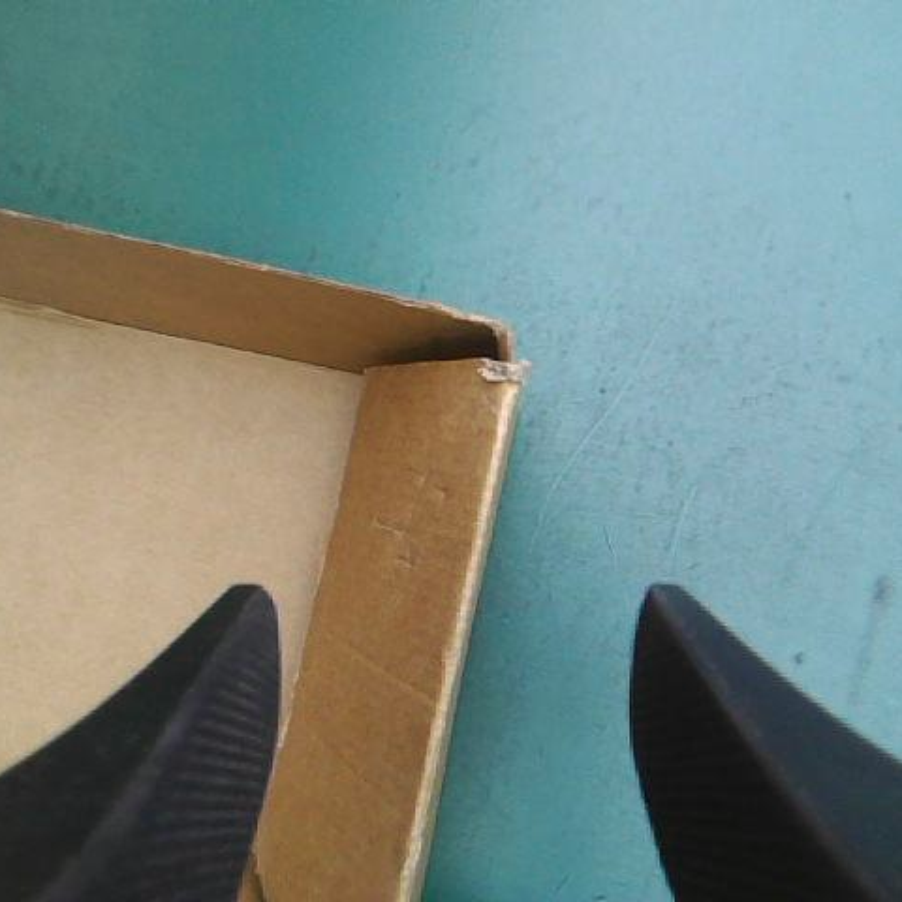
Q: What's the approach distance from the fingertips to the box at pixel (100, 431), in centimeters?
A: About 22.9 centimeters along the axis.
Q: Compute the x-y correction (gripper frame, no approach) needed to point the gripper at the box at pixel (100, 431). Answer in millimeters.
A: The gripper should go 133 millimeters to the left and 62 millimeters down.
